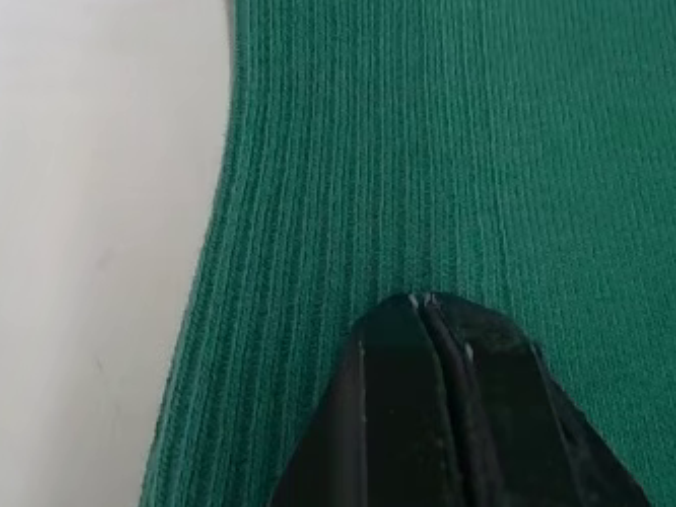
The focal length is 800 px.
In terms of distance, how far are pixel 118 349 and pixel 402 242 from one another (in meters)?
0.04

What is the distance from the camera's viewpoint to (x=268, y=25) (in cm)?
11.5

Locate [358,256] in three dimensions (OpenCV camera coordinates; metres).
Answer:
(0.003, 0.000, 0.101)

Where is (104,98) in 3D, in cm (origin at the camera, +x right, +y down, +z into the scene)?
(-3.5, -2.4, 12.3)

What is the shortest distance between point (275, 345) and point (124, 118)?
0.05 metres

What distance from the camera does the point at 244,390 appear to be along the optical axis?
3.54 inches

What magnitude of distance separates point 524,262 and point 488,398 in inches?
1.63

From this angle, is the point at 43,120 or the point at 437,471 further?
the point at 43,120

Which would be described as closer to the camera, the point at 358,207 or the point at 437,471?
the point at 437,471

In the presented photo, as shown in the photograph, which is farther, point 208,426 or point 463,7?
point 463,7

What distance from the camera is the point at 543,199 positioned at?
10.8 centimetres

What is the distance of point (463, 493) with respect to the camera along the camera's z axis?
0.206 feet

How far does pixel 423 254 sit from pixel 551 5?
4.6 cm

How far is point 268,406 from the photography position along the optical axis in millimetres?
89

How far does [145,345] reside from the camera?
0.337ft

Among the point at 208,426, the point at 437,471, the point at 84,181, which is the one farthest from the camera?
the point at 84,181

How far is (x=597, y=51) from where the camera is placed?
115 millimetres

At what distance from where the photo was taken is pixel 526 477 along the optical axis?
62mm

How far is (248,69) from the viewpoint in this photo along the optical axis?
0.11 meters

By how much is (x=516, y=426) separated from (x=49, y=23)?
103 mm

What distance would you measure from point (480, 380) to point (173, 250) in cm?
5.5

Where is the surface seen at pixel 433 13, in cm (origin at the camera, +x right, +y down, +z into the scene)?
(1.4, -3.5, 11.7)

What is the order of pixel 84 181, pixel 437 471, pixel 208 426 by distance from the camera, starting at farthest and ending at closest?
pixel 84 181, pixel 208 426, pixel 437 471
